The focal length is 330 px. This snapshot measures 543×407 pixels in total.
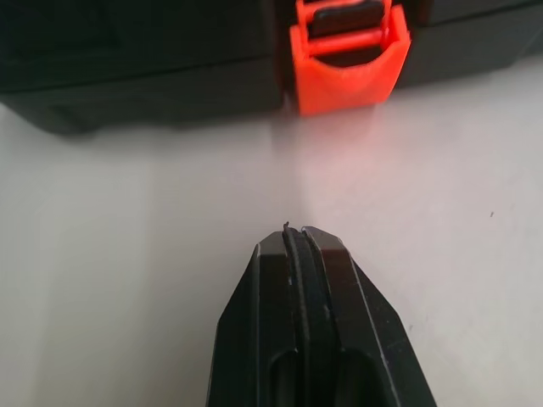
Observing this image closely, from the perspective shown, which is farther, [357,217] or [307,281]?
[357,217]

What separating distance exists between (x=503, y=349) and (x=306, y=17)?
0.104m

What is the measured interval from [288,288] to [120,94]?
0.080 metres

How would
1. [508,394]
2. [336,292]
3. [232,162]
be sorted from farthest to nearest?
[232,162]
[508,394]
[336,292]

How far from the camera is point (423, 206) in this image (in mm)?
104

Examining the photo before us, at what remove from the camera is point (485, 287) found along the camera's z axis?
9.4 centimetres

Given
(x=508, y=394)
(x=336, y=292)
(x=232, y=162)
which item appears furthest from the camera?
(x=232, y=162)

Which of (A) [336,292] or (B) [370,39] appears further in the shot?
(B) [370,39]

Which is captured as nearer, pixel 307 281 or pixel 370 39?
pixel 307 281

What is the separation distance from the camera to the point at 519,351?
0.286 feet

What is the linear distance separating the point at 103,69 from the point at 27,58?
20 mm

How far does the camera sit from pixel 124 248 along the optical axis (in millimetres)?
110

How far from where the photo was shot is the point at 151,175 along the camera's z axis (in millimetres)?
120

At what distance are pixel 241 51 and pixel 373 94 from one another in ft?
0.139

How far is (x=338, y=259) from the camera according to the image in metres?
0.070

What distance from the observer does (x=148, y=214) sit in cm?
11.4

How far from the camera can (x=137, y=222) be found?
0.113m

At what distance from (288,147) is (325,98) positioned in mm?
22

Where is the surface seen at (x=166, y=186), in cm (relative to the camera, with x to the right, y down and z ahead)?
(-3.7, -0.5, 11.7)

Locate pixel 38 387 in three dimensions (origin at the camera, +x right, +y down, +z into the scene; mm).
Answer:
(-69, 55, 98)

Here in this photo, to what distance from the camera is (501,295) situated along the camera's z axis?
0.304ft

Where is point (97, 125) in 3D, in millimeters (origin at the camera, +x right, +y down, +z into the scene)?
(-63, -28, 121)

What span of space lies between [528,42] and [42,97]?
0.487 feet
